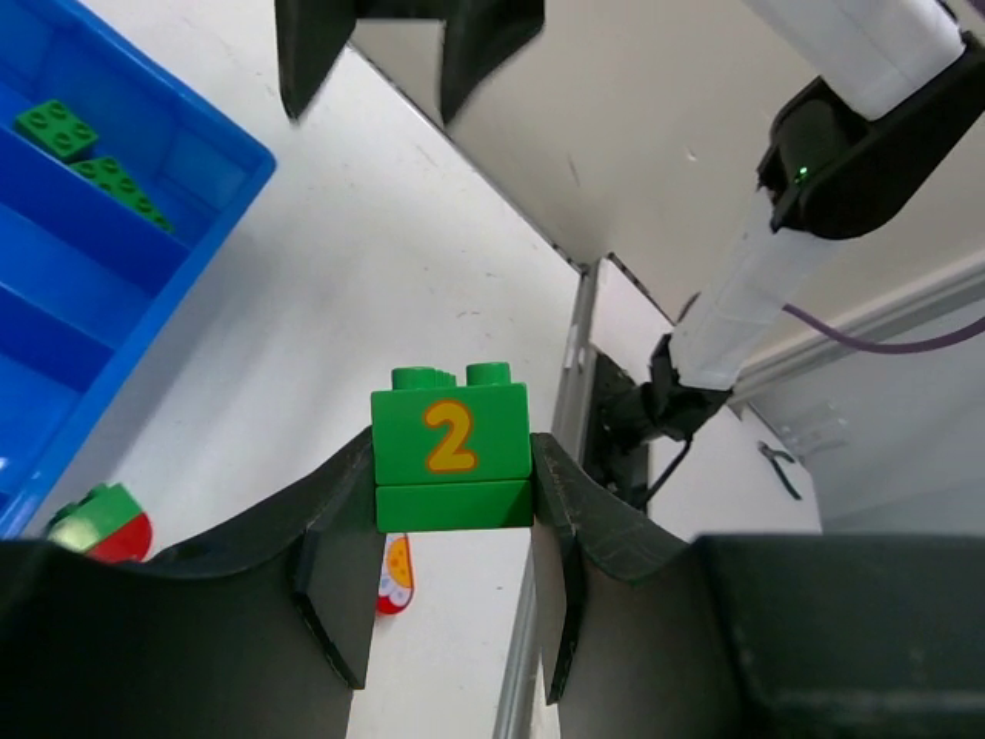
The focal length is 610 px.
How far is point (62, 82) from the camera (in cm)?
37.3
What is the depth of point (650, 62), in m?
0.707
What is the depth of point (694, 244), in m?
0.854
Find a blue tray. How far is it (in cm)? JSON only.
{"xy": [94, 277], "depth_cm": 36.6}
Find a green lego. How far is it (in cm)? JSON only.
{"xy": [50, 123], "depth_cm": 36.7}
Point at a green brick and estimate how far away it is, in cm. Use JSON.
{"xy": [419, 416], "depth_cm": 12.3}
